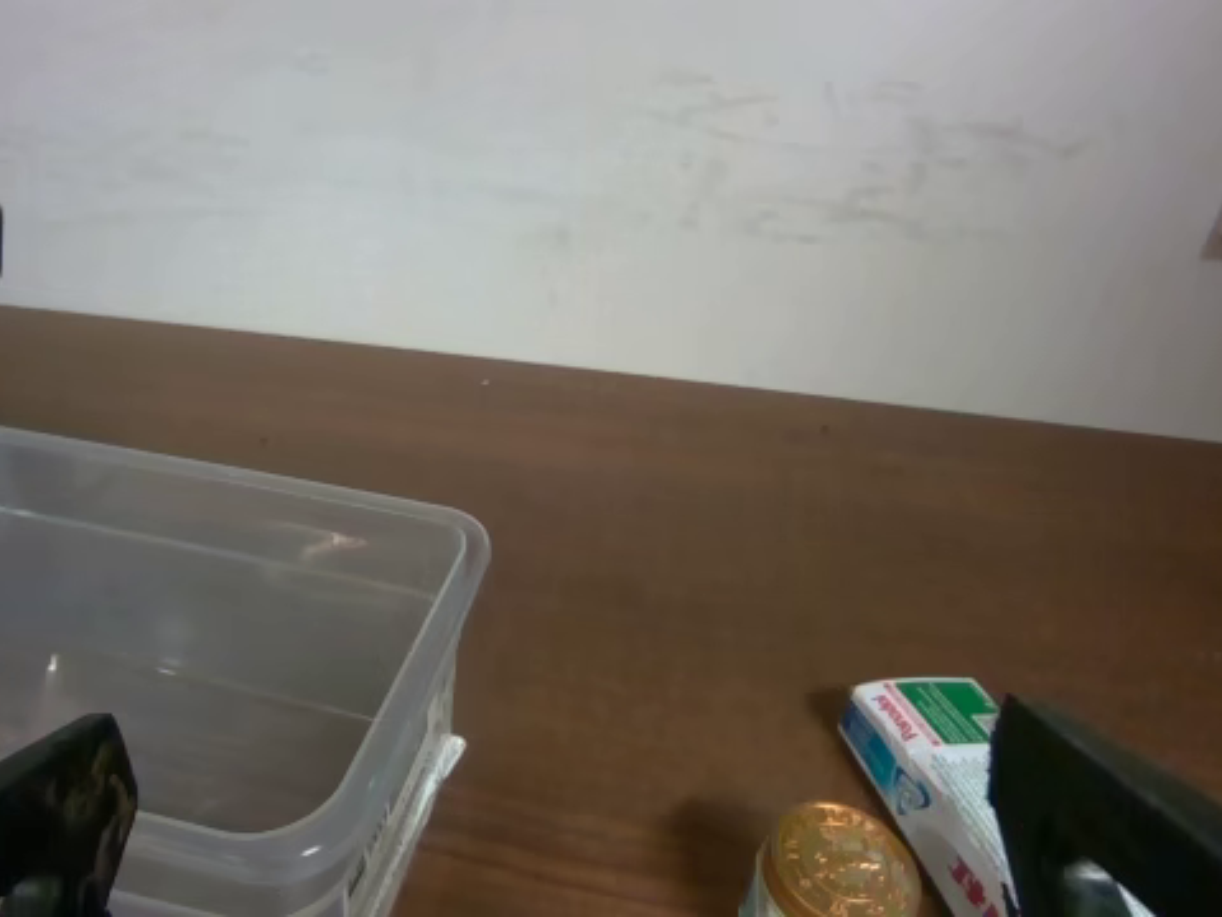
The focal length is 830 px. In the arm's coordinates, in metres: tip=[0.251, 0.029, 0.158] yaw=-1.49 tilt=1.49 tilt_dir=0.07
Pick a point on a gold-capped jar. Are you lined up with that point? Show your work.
Gold-capped jar: at (836, 869)
Going straight down, the gripper lands: below the image
Gap right in the image ≈ 0.090 m
Gap up in the image ≈ 0.073 m
Image right, in the arm's axes = (cos(yaw), sin(yaw)) = (cos(-1.49), sin(-1.49)) = (0.081, -0.997)
Image up, in the arm's axes = (-sin(yaw), cos(yaw)) = (0.997, 0.081)
Move = gap right · image right + gap up · image up = 0.090 · (0.081, -0.997) + 0.073 · (0.997, 0.081) = (0.080, -0.084) m
New position = tip + move = (0.251, 0.029) + (0.080, -0.084) = (0.331, -0.055) m
Distance to move = √(0.080² + (-0.084)²) = 0.116 m
Lined up (within 0.02 m)? 0.116 ≥ 0.02, so no
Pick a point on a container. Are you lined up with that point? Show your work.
Container: at (220, 602)
Going straight down, the gripper lands: below the image
Gap right in the image ≈ -0.107 m
Gap up in the image ≈ 0.175 m
Image right, in the arm's axes = (cos(yaw), sin(yaw)) = (cos(-1.49), sin(-1.49)) = (0.081, -0.997)
Image up, in the arm's axes = (-sin(yaw), cos(yaw)) = (0.997, 0.081)
Move = gap right · image right + gap up · image up = -0.107 · (0.081, -0.997) + 0.175 · (0.997, 0.081) = (0.166, 0.121) m
New position = tip + move = (0.251, 0.029) + (0.166, 0.121) = (0.417, 0.150) m
Distance to move = √(0.166² + 0.121²) = 0.205 m
Lined up (within 0.02 m)? 0.205 ≥ 0.02, so no
